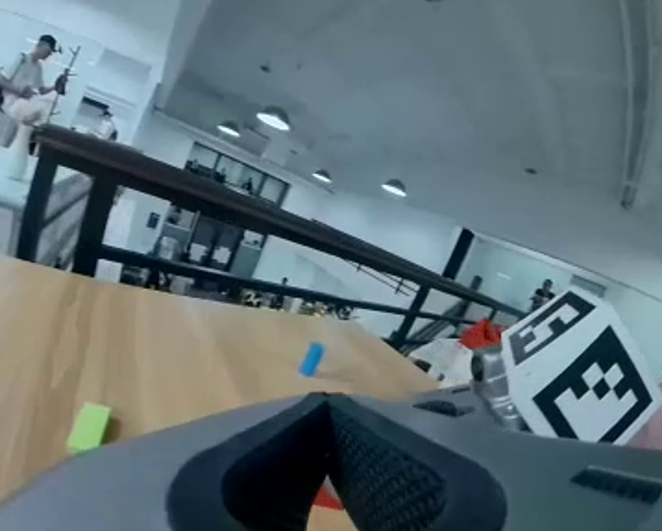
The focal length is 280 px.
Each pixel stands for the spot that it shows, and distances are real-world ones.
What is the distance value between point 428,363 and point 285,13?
4234 millimetres

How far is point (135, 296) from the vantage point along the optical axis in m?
0.50

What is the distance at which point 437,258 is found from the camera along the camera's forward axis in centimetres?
617.5

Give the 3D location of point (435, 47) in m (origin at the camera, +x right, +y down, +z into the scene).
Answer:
(1.267, -2.594, 2.706)

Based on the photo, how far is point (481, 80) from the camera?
2.92 metres

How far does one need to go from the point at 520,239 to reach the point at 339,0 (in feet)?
16.11

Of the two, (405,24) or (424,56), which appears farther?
(424,56)

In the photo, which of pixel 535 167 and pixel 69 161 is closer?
pixel 69 161

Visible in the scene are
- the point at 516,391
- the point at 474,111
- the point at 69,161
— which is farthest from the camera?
the point at 474,111

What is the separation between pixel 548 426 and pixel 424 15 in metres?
3.64

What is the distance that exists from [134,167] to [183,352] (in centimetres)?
41.8

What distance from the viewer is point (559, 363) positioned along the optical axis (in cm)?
11.0

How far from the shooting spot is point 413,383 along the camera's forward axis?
67.5 centimetres

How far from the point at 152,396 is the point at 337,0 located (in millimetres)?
3866

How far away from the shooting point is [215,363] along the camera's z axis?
433 millimetres

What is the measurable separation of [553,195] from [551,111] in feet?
6.95

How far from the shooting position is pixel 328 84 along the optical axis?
4.34m

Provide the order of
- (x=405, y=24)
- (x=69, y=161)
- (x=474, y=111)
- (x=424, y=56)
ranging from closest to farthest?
(x=69, y=161) → (x=405, y=24) → (x=424, y=56) → (x=474, y=111)

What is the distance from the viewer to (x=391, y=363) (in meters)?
0.75

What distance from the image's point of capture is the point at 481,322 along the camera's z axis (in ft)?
1.81

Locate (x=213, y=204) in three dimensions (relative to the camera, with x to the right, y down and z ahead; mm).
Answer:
(-291, -151, 651)

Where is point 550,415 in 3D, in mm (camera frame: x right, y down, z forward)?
(101, 69, 102)

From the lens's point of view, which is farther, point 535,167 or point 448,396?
point 535,167
